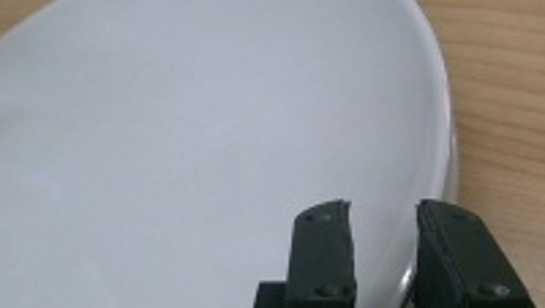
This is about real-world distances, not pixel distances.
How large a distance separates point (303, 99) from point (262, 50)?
0.026 meters

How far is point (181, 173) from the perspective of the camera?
0.197 meters

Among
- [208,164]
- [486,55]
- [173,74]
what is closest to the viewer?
[486,55]

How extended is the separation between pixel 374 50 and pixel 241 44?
0.182 ft

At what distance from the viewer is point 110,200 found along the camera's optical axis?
204 mm

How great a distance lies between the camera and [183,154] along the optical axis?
201 mm

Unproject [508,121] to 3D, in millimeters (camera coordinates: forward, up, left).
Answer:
(156, 9, -64)

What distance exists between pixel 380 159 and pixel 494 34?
63 mm

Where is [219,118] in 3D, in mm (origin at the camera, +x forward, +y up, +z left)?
(199, 11, 17)

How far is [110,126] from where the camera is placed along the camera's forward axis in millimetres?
218

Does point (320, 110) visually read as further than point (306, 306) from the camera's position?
Yes

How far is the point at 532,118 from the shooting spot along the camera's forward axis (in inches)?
6.02

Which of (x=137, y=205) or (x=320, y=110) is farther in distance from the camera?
(x=137, y=205)

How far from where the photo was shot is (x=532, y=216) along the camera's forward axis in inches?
5.36

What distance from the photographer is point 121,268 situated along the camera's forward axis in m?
0.187

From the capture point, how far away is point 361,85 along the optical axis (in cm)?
16.4

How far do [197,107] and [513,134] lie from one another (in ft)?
0.339

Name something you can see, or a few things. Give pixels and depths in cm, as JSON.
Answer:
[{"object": "plate", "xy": [126, 186], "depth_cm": 20.4}]
